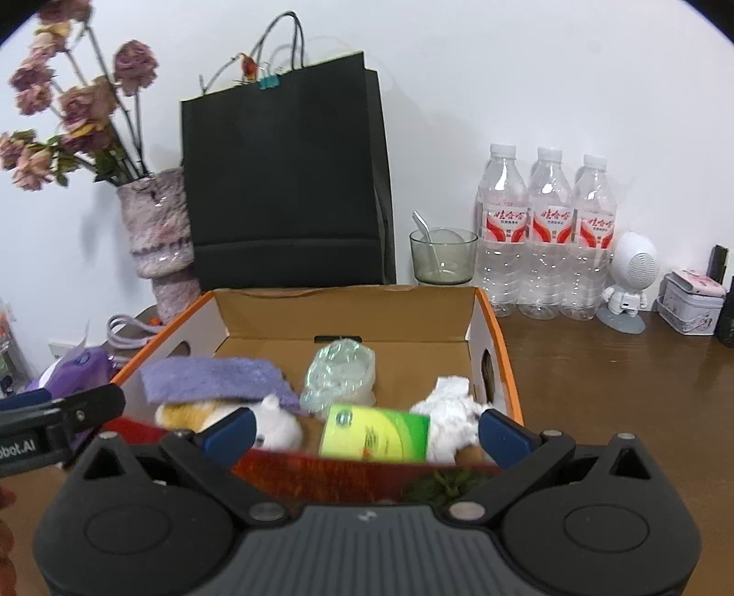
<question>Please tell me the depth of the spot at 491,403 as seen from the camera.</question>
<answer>~10.0 inches.</answer>
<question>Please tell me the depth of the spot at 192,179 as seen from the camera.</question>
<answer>~14.0 inches.</answer>
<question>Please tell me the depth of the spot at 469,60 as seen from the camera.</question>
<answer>~12.5 inches.</answer>
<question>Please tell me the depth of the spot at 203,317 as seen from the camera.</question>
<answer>~15.2 inches.</answer>
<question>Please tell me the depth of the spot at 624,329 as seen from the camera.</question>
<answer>~14.9 inches.</answer>
